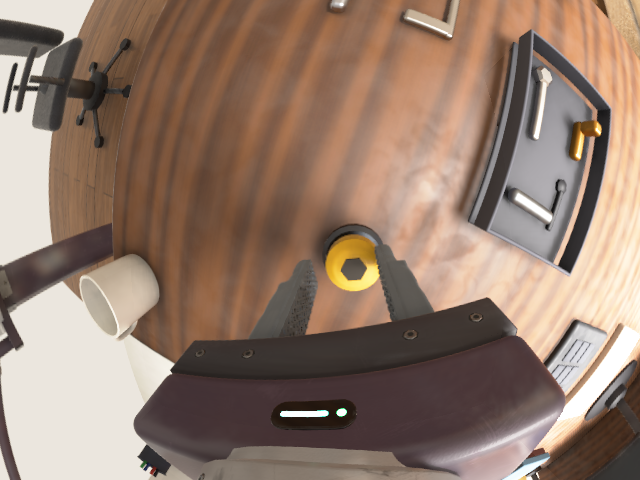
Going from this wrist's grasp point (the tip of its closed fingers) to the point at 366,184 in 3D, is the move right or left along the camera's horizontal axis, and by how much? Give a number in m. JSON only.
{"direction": "right", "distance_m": 0.023}

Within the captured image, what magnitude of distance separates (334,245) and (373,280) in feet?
0.148

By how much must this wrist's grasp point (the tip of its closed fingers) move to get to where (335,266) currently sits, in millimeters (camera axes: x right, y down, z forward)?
(-7, 1, 16)

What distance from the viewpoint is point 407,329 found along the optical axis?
0.064m

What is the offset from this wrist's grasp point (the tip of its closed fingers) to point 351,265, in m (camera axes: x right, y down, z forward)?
(0.006, 0.000, 0.012)

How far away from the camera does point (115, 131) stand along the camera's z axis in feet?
3.252

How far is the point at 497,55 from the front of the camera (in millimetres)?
151

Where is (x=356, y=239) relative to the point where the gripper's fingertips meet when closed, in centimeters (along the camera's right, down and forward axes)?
(1.0, -2.1, 1.3)

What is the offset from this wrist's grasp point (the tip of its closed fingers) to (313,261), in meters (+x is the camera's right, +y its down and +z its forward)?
(-0.026, 0.001, 0.058)

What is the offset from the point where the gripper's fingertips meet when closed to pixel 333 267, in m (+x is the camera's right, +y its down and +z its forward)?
(-0.008, 0.002, 0.017)

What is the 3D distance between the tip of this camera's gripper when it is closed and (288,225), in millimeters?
80

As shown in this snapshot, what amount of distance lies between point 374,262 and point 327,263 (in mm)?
40

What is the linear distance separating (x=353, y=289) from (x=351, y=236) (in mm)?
46

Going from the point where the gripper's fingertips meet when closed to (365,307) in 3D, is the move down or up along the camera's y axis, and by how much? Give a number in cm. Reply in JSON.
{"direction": "down", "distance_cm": 5.2}

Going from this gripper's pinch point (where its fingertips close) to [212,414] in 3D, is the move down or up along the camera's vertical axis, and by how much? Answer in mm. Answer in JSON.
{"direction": "down", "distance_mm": 23}

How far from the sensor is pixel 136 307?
0.236 metres

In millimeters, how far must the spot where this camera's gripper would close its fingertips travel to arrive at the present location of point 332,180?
82

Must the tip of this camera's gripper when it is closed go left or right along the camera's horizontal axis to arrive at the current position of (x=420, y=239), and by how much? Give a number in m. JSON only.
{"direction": "right", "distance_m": 0.078}

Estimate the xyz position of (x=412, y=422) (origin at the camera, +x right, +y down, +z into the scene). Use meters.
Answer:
(0.018, 0.035, 0.035)

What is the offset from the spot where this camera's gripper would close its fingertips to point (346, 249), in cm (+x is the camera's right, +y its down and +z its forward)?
(0.2, -1.3, 1.2)
